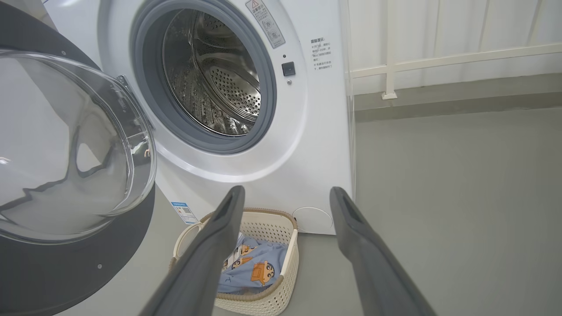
From the viewpoint of this shot, is point [397, 64] under 200 cm away?
Yep

Depth to point [451, 186], please.
67.0 cm

Can you see whether point [443, 134] or point [482, 63] is farther from the camera?
Point [482, 63]

Checking: how far is point [451, 186] from point [397, 64]?
73.7 cm

Is point [208, 182] farther from the camera than point [232, 271], or is it the other way around?
Point [208, 182]

